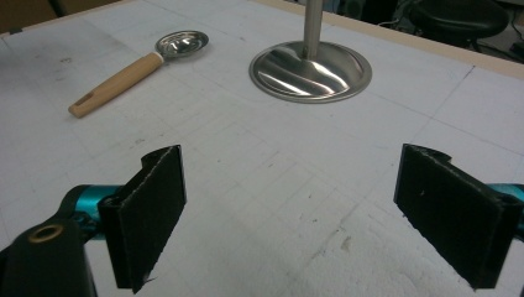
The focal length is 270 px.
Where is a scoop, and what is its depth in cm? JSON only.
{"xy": [182, 42], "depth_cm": 37.9}
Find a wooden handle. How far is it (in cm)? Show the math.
Location: (122, 81)
Endpoints: (73, 113), (160, 55)
Size in pixels = √((160 − 73)² + (113 − 55)²) = 105 px
Real size ≈ 12.0 cm
Depth = focal length × real size / size in pixels = 270 × 12.0 / 105 = 30.9 cm
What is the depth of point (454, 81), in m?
0.297
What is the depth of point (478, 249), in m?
0.068
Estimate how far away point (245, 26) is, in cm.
43.3
